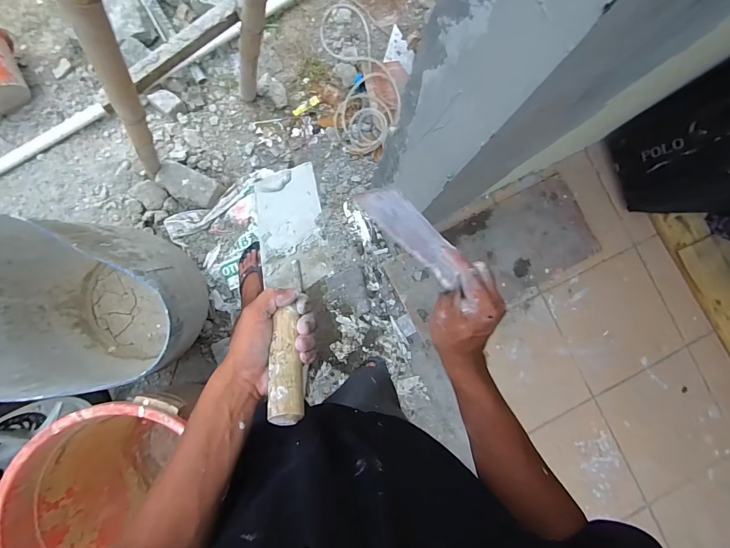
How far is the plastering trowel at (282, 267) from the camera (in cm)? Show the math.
Endpoints: (285, 169), (301, 419)
Physical size ≈ 30.0 cm
Apparent size = √((301 - 285)² + (419 - 169)²) = 251 px
Focal length ≈ 390 px
Depth = focal length × physical size / apparent size = 390 × 30.0 / 251 = 46.6 cm
